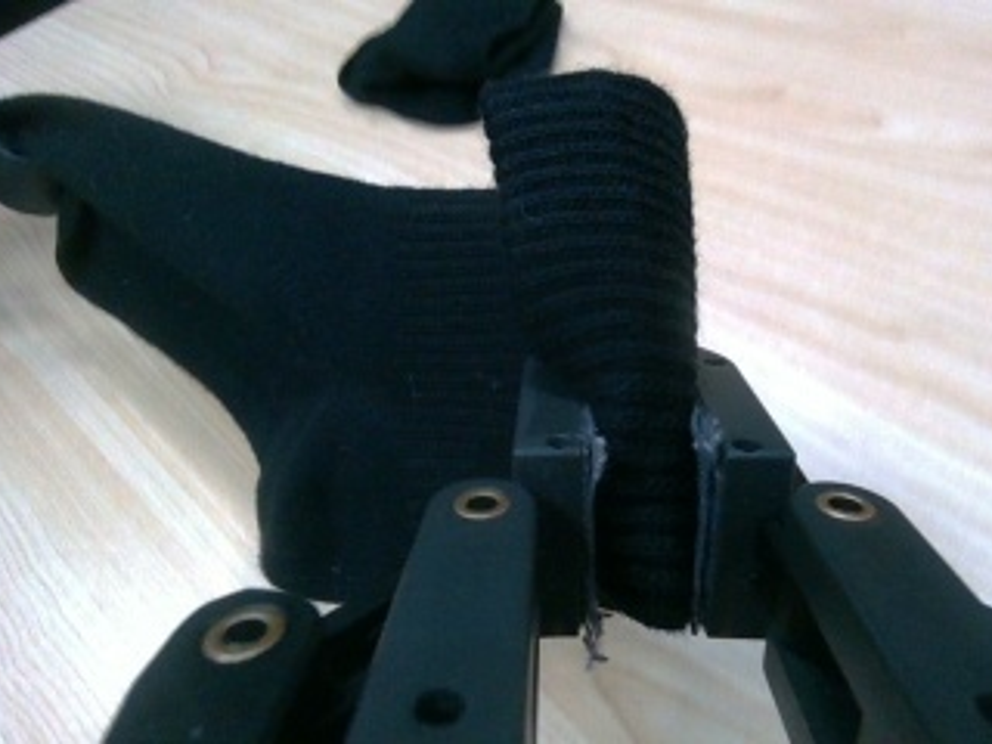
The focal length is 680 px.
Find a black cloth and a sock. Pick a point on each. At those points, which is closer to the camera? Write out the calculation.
Black cloth: at (367, 265), depth ≈ 13.2 cm
Sock: at (460, 41), depth ≈ 29.6 cm
Depths: 13.2 < 29.6
Closer to the camera: black cloth
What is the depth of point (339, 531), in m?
0.143
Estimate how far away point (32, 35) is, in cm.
43.9
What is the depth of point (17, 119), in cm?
20.8
